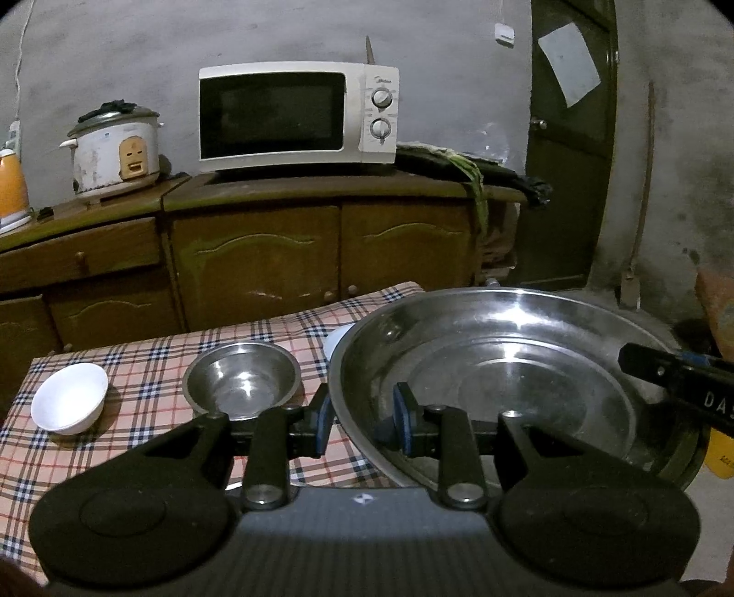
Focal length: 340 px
[request] Depth to the surface at (634, 246), please. I need it in cm. No need to be exact.
[reply] 179 cm
[request] What's the camera's distance to the surface at (332, 145) (cm)? No need to be exact.
[reply] 71 cm
[request] Estimate the camera's range to the surface at (206, 343). I need it in cm. No need to be exact.
[reply] 58 cm
[request] What depth would a depth sensor at the camera report for the surface at (517, 82) (cm)? No need to be exact.
[reply] 114 cm
[request] How far off is the surface at (594, 64) from whoever took this picture (cm)? No need to be exact.
[reply] 127 cm
[request] What's the spatial distance between the surface at (634, 246) and the surface at (594, 64) (cm)? No need to be exact.
[reply] 124 cm
[request] What's the depth to the surface at (264, 286) (cm)? No need to be exact.
[reply] 75 cm
[request] How far does the camera sit from the surface at (247, 114) (cm)? No need to be exact.
[reply] 63 cm
